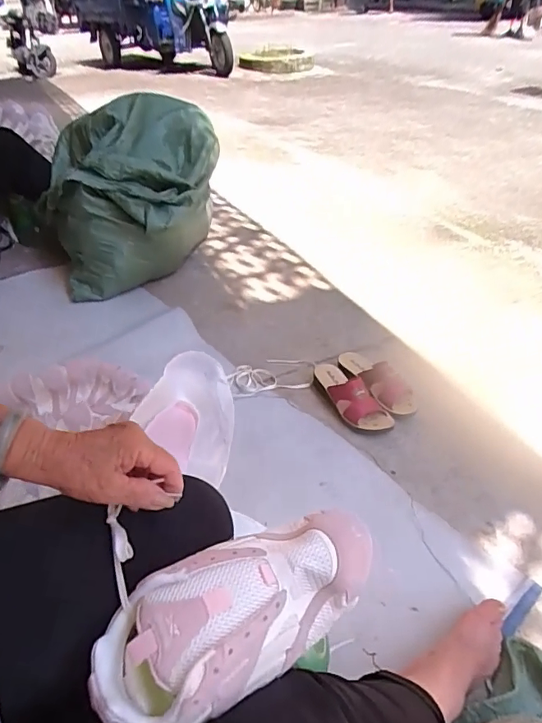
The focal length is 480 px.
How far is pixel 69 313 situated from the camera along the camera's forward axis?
135.2 cm

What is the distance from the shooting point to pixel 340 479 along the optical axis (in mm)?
868

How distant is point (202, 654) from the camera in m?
0.340

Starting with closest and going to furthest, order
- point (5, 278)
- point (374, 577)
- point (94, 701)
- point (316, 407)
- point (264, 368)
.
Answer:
point (94, 701), point (374, 577), point (316, 407), point (264, 368), point (5, 278)

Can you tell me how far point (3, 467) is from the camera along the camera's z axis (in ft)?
1.151

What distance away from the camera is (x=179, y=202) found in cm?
124.7

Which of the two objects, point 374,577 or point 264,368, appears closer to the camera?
point 374,577

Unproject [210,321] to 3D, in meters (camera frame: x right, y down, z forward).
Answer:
(-0.173, -0.114, 1.385)

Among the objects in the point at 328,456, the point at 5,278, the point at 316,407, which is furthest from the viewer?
the point at 5,278

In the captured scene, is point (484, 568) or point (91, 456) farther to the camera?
point (484, 568)

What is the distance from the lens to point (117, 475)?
0.376 metres

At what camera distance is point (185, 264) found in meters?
1.544

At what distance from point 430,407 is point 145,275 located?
892mm

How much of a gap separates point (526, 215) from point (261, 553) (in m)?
1.965

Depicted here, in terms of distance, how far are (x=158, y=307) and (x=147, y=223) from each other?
0.790ft

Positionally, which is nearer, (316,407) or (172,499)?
(172,499)

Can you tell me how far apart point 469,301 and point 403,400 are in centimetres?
85.1

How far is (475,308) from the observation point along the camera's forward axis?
169.0 cm

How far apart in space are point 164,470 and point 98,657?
141 mm

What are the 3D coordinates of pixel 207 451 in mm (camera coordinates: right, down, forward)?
(-88, 125, 670)

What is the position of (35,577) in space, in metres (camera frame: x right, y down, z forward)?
(-0.186, 0.172, 0.383)

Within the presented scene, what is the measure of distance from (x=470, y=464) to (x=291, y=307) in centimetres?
66.1

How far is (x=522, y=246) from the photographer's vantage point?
5.507ft
